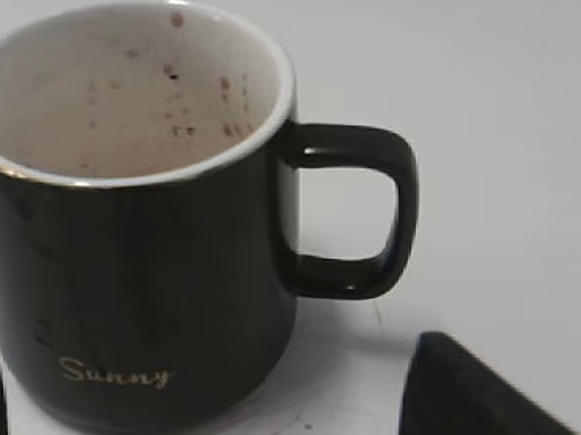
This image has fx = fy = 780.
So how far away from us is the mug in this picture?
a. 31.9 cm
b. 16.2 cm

b.

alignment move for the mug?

Left: 1.6 cm; up: 0.7 cm

